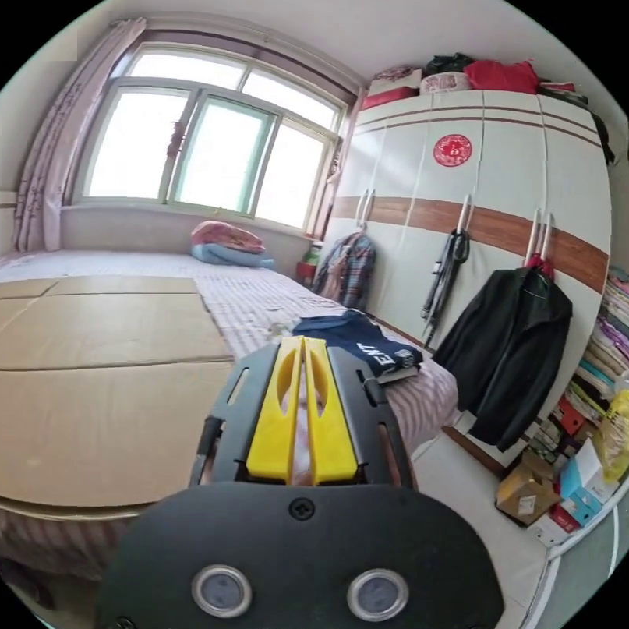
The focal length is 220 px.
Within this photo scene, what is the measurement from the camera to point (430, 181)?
5.526 ft

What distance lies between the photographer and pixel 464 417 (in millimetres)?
1376

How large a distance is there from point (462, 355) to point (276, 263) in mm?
2378

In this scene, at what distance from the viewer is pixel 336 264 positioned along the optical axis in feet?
7.085

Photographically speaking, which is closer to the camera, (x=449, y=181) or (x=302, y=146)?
(x=449, y=181)

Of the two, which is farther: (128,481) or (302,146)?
(302,146)

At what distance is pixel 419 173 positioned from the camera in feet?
5.832

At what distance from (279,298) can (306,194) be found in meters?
2.593

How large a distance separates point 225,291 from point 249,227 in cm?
179.8

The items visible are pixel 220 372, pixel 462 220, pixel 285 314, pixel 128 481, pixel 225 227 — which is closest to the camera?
pixel 128 481

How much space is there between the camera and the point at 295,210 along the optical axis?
3.094 m

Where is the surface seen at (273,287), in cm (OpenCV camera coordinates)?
(-26.4, -17.6, 140.9)

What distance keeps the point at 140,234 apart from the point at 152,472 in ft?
8.468

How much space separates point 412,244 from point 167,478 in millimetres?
2118

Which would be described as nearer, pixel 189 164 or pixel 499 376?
pixel 499 376

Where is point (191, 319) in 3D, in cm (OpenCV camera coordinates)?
(-38.8, 0.8, 62.9)

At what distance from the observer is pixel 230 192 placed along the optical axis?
252.4 centimetres

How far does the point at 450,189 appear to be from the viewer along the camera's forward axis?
152.8cm

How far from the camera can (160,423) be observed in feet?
0.855

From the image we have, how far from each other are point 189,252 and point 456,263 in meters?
2.555

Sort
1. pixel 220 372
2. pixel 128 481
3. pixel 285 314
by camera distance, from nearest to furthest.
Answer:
pixel 128 481 < pixel 220 372 < pixel 285 314

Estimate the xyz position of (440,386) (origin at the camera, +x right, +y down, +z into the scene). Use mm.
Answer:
(475, 252, 713)

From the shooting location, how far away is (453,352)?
1286 millimetres
